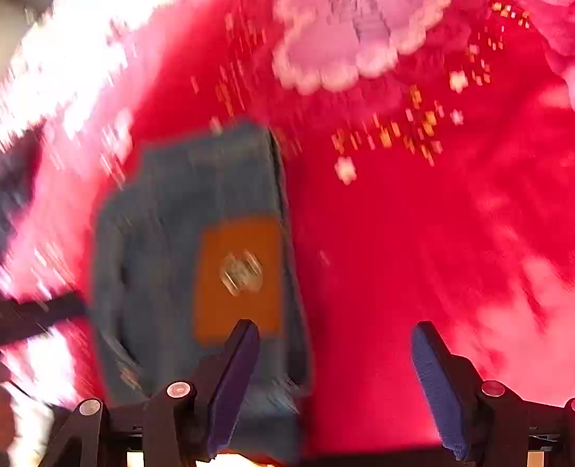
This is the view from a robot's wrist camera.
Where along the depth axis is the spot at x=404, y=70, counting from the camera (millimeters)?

The depth is 209 millimeters.

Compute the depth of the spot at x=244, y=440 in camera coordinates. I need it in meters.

Depth: 0.18 meters.

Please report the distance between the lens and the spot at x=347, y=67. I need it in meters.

Looks like 0.24 meters.

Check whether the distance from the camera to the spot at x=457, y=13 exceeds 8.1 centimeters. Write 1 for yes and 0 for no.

1

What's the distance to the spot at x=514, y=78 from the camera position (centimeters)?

I'd estimate 16 centimeters.

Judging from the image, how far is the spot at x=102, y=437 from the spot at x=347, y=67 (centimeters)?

~27 centimeters

